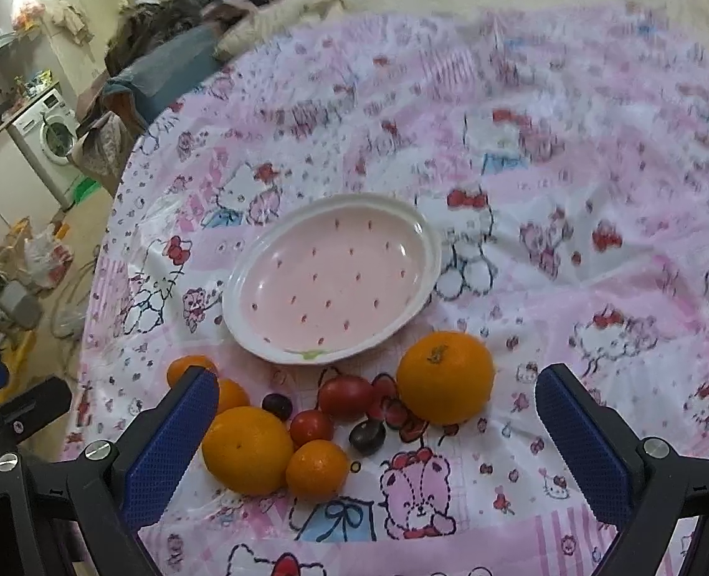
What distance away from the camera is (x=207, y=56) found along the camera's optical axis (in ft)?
2.44

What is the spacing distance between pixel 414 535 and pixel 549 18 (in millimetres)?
899

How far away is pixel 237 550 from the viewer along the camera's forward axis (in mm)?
205

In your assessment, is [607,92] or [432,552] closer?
[432,552]

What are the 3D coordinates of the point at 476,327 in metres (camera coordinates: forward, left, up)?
(0.271, -0.089, -0.030)

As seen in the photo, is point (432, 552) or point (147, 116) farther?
point (147, 116)

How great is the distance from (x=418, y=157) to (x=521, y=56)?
0.31 metres

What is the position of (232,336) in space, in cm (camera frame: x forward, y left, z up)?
(33.4, 11.0, -4.5)

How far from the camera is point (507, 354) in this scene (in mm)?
248

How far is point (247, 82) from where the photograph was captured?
0.64 meters

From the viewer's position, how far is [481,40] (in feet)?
1.67

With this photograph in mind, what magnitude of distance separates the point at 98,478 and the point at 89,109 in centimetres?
119.8

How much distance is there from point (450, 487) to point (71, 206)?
9.807ft

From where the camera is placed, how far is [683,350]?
7.45 inches

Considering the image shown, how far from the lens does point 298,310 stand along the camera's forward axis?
1.128ft

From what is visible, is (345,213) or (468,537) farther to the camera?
(345,213)

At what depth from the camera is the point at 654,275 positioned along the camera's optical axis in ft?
0.79

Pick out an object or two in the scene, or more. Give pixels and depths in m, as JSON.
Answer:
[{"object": "Hello Kitty sheet", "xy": [612, 231], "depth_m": 0.277}, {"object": "small mandarin", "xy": [317, 469], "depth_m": 0.213}, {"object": "pink strawberry-print plate", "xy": [331, 281], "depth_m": 0.357}]
